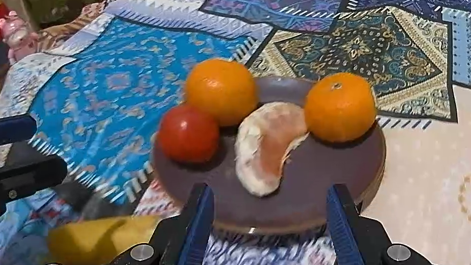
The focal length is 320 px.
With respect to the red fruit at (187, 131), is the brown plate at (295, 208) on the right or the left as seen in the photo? right
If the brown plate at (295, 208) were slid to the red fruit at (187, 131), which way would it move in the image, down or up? up
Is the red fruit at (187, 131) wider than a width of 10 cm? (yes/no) no
